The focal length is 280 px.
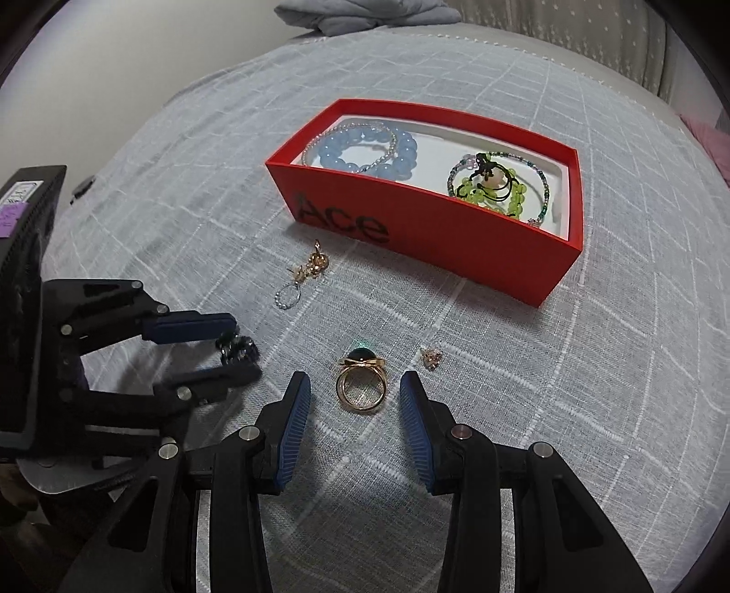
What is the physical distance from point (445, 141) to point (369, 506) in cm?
22.4

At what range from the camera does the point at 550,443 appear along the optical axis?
0.107 meters

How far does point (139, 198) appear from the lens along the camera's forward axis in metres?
0.292

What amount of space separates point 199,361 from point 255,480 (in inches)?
4.93

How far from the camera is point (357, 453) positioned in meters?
0.125

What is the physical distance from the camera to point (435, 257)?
0.519ft

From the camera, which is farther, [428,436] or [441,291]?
[441,291]

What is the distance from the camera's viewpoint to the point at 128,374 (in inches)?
6.66

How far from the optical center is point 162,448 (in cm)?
6.3

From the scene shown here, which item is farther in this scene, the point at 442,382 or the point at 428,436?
the point at 442,382

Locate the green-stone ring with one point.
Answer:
(361, 380)

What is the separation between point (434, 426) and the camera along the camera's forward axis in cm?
8.4

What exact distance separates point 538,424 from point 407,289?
0.107 meters

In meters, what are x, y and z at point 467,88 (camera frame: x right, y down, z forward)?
(0.150, -0.296, 0.270)

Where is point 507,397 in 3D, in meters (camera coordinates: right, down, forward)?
(0.077, 0.046, 0.123)

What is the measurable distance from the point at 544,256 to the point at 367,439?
12.3 centimetres

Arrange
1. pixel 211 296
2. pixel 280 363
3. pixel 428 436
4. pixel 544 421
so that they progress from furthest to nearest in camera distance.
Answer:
pixel 211 296, pixel 280 363, pixel 544 421, pixel 428 436

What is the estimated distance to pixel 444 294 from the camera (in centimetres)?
15.5
